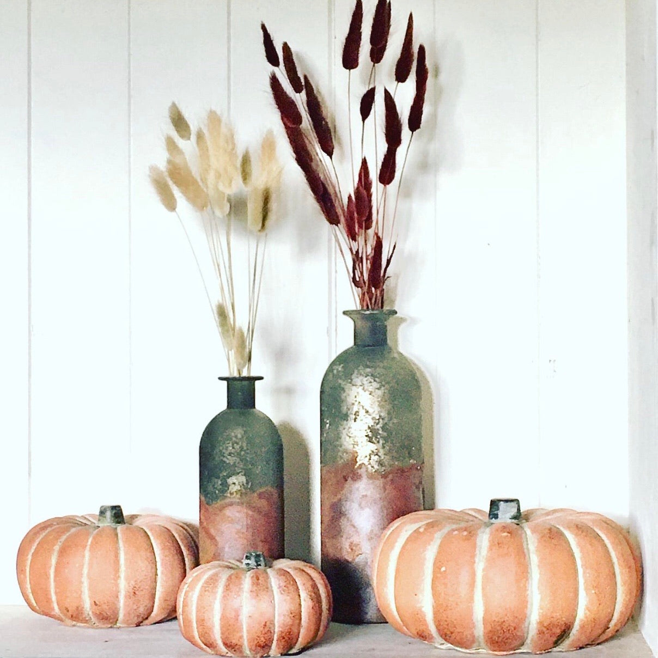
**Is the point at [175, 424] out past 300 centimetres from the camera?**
No

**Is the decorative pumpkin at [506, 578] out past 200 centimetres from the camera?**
No

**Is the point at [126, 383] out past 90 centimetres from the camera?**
Yes

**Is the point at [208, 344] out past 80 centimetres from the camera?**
Yes

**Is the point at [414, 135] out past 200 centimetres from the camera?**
No

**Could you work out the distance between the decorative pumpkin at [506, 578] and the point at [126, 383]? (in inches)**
16.9 inches

